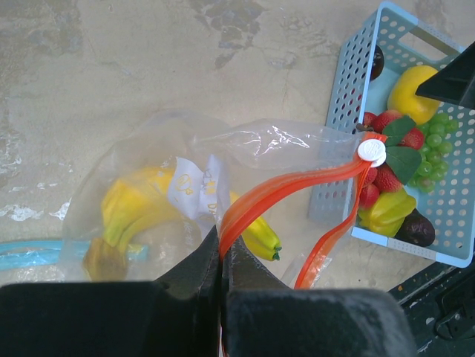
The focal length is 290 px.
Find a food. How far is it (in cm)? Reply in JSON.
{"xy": [416, 230], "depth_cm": 39.5}
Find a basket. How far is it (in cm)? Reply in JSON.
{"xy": [447, 206], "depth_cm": 40.7}
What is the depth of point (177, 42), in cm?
34.3
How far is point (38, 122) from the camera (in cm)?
28.5
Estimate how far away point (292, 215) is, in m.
0.38
